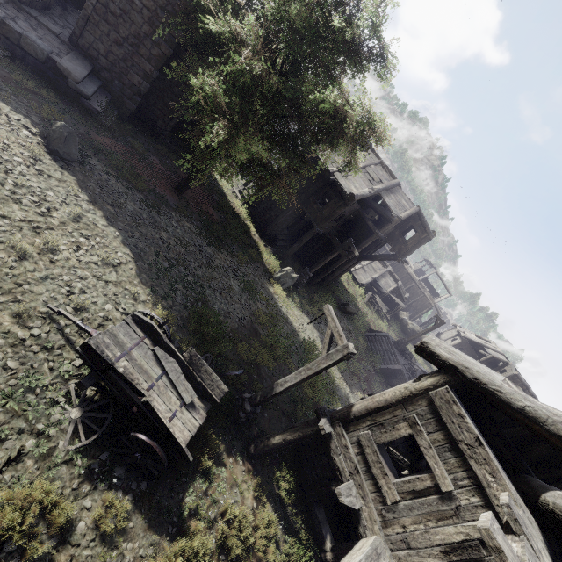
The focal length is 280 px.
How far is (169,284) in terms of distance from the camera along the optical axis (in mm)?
9789

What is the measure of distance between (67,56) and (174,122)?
552 cm

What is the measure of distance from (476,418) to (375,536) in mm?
3693

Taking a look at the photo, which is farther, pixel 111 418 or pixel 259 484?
pixel 259 484

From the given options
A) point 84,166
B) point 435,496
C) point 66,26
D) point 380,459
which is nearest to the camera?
point 435,496

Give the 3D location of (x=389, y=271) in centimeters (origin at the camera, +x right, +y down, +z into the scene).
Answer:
(1581, -134, 4097)

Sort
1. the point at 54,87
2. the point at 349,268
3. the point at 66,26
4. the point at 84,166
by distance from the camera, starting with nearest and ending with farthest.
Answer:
the point at 84,166
the point at 54,87
the point at 66,26
the point at 349,268

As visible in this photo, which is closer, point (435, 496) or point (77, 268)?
point (435, 496)

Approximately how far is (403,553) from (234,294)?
9901 mm

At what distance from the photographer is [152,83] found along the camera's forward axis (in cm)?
1513

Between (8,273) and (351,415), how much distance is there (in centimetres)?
825

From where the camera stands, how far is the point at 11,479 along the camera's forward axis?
423 cm

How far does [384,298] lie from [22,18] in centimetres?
3962

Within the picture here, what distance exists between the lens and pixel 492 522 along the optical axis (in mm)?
3232

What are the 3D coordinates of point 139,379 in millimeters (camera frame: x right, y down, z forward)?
(-3006, 2094, 5957)

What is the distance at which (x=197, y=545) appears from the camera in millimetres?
5629

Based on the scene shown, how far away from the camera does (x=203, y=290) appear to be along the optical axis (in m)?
11.2

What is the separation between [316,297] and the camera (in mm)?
21906

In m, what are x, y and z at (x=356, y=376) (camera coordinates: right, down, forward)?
(5.24, 6.65, 19.62)

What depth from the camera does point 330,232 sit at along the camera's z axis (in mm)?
21234

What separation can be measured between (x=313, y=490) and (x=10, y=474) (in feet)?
26.2

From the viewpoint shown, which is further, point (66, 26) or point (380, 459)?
point (66, 26)

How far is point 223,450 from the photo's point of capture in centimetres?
761
